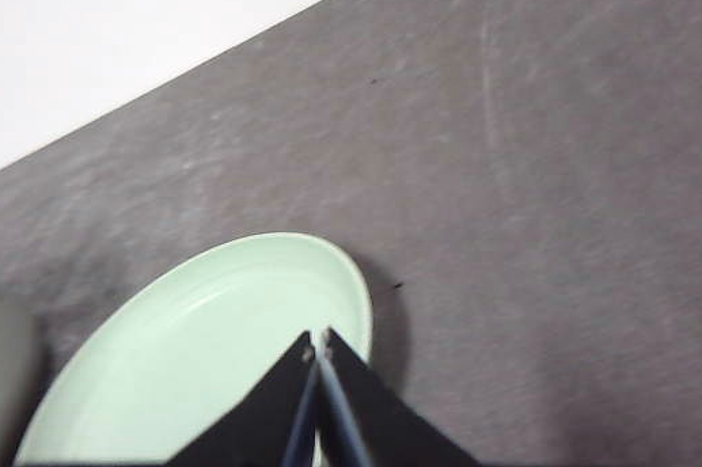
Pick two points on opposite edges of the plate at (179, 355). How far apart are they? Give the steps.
Real size ≈ 19.9 cm
Edges: (23, 437), (357, 269)
Apparent size = √((357 - 23)² + (437 - 269)²) = 374 px
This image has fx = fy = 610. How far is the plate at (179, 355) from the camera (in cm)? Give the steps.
Depth = focal length · real size / apparent size = 610 · 19.9 / 374 = 32.5 cm
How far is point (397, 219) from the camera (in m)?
0.355
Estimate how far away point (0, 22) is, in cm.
76.5
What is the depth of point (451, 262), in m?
0.308
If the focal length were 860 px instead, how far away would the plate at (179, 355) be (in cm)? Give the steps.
Depth = focal length · real size / apparent size = 860 · 19.9 / 374 = 45.8 cm
